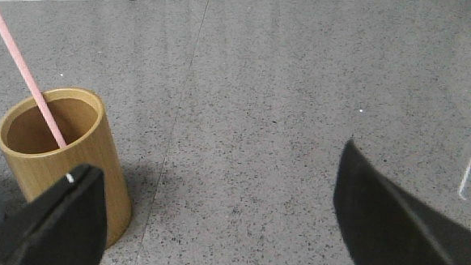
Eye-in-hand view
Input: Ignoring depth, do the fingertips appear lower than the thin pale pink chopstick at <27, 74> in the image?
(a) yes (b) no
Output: (a) yes
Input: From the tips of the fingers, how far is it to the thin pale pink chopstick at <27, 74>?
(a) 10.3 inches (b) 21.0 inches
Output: (a) 10.3 inches
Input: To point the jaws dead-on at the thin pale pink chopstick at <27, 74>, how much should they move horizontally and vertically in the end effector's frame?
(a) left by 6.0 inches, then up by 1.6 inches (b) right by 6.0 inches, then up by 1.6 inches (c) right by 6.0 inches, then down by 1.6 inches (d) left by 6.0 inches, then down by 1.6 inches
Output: (d) left by 6.0 inches, then down by 1.6 inches
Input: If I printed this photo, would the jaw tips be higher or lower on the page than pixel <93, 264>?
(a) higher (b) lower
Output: (a) higher
